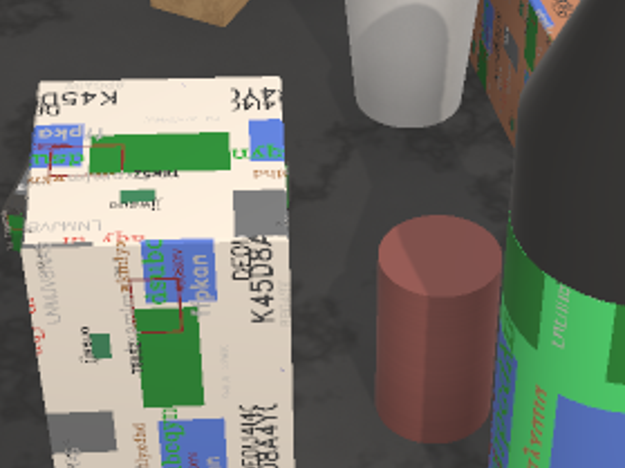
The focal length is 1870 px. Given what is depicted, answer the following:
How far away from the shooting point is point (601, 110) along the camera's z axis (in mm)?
474

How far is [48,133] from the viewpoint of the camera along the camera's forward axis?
19.53 inches

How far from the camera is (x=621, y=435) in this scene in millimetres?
531

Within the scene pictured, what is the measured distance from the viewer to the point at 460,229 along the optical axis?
64.4cm

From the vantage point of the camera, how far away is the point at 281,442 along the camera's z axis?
1.679ft

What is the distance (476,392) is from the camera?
2.149ft

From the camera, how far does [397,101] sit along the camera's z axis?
0.80m

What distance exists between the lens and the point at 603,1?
47.2 cm

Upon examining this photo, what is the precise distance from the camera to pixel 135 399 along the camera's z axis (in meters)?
0.50
